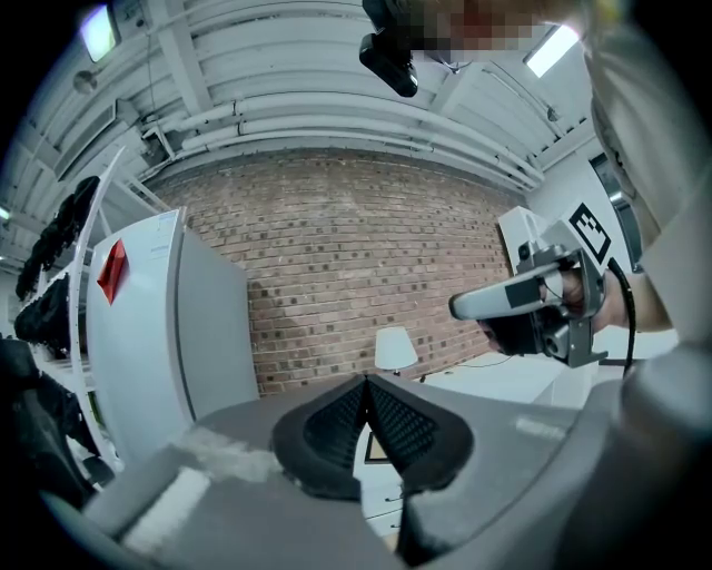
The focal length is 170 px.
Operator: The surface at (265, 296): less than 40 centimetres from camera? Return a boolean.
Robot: False
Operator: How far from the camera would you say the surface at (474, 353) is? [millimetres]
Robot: I'd estimate 1057 millimetres.
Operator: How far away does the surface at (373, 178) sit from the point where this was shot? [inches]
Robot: Its depth is about 43.5 inches.
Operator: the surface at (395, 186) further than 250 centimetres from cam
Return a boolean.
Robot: False
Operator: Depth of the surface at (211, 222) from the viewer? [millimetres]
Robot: I'd estimate 844 millimetres.
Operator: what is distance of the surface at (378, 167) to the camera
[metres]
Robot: 1.135 metres, roughly.
